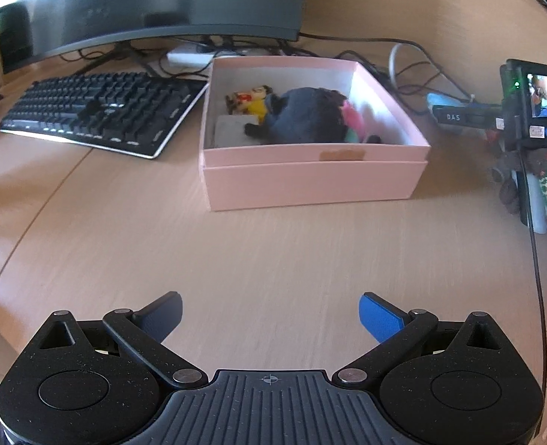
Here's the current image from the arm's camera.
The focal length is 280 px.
Operator: Which is at less depth: the spot at (140, 191) or the dark plush toy @ (302, 116)?
Robot: The dark plush toy @ (302, 116).
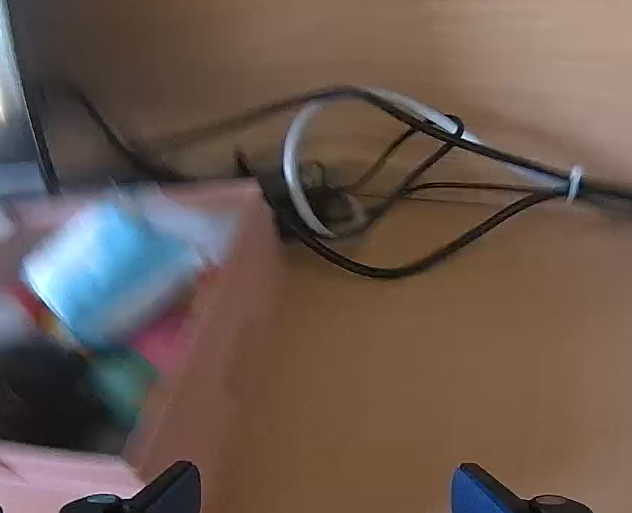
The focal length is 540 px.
Operator: Which is at less depth: the blue packet @ (109, 272) or the spot at (501, 116)?
Robot: The blue packet @ (109, 272).
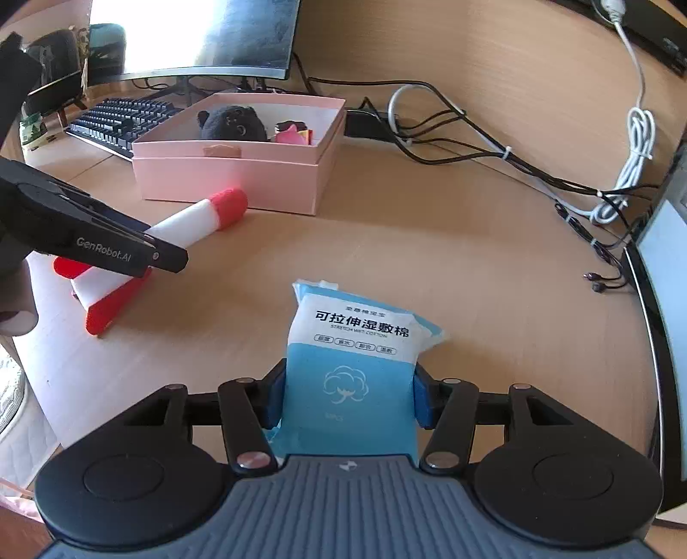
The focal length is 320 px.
Operator: Which is at less depth: the spot at (82, 185) or the pink box @ (232, 175)?
Robot: The pink box @ (232, 175).
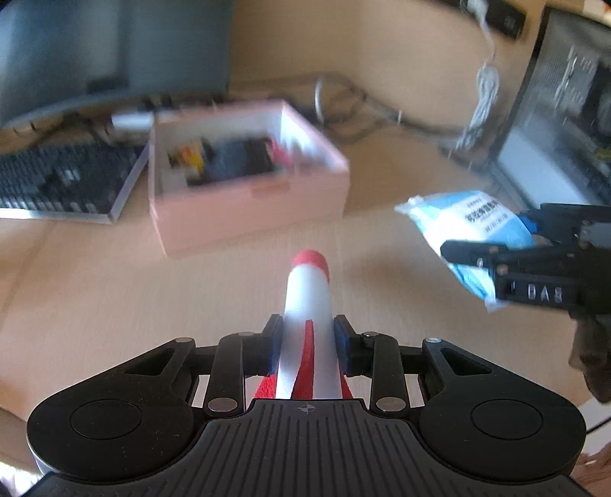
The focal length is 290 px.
Operator: Which is at less depth: the spot at (353, 221) or the pink box @ (248, 207)?
Robot: The pink box @ (248, 207).
